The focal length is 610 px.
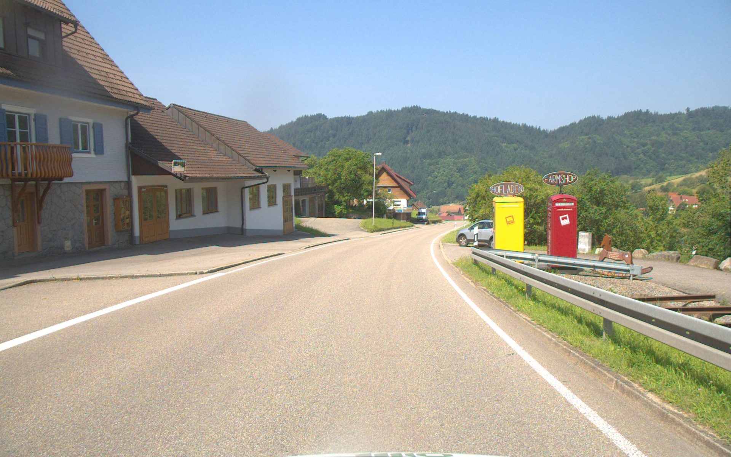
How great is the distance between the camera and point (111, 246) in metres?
26.3

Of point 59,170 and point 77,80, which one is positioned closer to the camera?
point 59,170

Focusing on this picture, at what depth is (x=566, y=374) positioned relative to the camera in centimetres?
643

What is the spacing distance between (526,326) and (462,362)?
271 centimetres

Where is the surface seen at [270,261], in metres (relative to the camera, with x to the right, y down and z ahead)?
(-3.71, 1.28, 22.55)

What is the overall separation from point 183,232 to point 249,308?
23565 millimetres

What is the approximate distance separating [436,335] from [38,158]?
16.8 meters

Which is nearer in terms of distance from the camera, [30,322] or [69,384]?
[69,384]

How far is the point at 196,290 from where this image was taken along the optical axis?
1341cm

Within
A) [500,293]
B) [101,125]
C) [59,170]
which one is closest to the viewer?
[500,293]

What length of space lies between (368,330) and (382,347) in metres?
1.06

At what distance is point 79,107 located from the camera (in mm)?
24199

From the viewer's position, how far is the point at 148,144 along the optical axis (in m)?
30.1

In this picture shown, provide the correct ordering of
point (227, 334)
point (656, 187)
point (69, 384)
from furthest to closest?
point (656, 187)
point (227, 334)
point (69, 384)

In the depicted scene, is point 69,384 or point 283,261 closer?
point 69,384

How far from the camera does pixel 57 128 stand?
2281cm

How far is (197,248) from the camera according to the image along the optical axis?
94.1 feet

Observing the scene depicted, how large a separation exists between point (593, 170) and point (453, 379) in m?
38.8

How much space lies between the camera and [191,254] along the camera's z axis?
81.9 ft

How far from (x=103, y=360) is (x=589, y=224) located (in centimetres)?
3844

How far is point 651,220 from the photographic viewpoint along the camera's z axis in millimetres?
41817

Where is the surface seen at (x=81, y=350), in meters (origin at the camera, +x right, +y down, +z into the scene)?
(-3.48, 1.43, 7.38)

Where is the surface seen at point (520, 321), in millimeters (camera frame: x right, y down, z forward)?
(2361, 1462, 9759)
